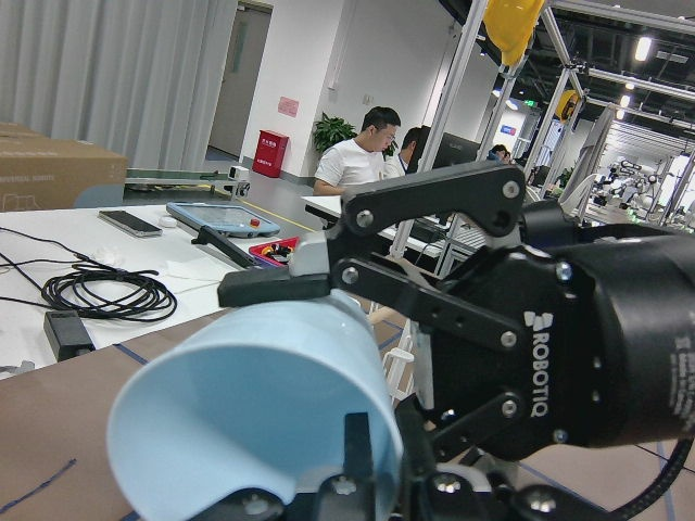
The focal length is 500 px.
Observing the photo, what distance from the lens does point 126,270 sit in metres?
1.030

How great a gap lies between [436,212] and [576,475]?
68.6 cm

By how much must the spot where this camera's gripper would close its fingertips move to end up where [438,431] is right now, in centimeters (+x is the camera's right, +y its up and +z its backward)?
(1.9, -0.2, -1.8)

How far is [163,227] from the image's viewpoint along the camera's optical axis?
1.383m

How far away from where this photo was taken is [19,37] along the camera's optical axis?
310.5cm

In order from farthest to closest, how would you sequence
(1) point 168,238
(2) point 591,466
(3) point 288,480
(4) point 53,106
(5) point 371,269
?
(4) point 53,106 > (1) point 168,238 > (2) point 591,466 > (3) point 288,480 > (5) point 371,269

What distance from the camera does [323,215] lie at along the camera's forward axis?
2.298 m

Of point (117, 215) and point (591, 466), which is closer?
point (591, 466)

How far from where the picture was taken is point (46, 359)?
72.0 centimetres

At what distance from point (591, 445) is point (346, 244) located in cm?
11.0

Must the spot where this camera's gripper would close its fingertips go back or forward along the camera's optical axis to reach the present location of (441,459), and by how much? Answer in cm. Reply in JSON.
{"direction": "forward", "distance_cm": 1.9}

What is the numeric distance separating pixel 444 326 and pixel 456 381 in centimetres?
2.4

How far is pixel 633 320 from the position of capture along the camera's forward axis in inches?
6.19

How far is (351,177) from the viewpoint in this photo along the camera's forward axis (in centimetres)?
289.4

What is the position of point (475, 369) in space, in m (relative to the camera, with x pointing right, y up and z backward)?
(0.044, -0.038, -0.178)

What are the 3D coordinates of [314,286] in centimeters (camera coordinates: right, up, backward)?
(-1.2, -0.8, -16.9)

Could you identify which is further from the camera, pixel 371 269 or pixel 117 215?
pixel 117 215

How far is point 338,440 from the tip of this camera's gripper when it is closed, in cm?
4.1

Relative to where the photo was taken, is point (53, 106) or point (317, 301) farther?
point (53, 106)

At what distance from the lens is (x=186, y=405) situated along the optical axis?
17.1cm

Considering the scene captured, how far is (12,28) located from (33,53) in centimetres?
18.4

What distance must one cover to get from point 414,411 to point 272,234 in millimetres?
1408

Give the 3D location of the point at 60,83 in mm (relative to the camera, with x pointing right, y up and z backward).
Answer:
(-1971, 1223, -3413)

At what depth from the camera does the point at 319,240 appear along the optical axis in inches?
6.67

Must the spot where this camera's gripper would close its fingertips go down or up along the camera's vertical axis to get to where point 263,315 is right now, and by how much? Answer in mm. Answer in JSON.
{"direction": "up", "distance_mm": 41}

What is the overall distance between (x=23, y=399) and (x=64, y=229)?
2.482 ft

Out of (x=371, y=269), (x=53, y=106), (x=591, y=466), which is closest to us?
(x=371, y=269)
